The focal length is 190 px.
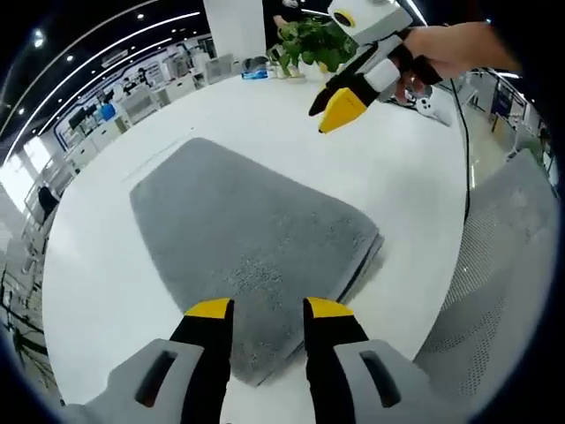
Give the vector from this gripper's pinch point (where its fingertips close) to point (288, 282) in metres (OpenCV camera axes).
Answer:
(0.012, 0.009, 0.035)

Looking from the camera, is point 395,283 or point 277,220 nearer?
point 395,283

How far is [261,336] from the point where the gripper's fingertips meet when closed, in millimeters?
52

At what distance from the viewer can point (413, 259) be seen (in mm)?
159

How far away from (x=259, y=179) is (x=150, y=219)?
0.591 ft

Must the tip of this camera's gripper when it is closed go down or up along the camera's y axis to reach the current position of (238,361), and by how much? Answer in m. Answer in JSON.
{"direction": "down", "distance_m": 0.072}

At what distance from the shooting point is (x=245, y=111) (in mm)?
438

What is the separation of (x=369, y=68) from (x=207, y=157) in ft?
0.961

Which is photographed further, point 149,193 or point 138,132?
point 138,132

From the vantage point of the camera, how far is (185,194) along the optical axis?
26.2 centimetres

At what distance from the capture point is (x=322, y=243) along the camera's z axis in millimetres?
175

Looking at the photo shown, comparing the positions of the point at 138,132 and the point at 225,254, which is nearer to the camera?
the point at 225,254

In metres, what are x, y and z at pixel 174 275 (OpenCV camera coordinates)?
(-0.118, 0.068, 0.184)

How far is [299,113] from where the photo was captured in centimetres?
38.9

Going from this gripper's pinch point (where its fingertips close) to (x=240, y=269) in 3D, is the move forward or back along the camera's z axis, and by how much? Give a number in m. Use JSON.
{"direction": "forward", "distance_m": 0.050}

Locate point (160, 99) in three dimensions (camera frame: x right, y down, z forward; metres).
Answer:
(-1.597, -1.590, 1.812)

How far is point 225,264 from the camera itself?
18.1 cm

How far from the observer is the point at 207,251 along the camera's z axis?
195 mm

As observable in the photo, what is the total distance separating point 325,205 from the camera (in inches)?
7.94

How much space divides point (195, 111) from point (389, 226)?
65.4cm

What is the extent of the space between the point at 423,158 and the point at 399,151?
5.3 cm

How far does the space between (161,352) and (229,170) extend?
0.864 feet

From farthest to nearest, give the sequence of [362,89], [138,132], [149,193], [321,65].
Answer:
[138,132] → [321,65] → [149,193] → [362,89]

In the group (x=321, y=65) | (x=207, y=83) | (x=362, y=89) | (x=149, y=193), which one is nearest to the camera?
(x=362, y=89)

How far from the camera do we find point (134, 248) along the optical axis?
0.212 metres

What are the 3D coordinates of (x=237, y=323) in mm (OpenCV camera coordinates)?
(-35, 94, 142)

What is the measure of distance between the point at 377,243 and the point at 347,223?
0.124ft
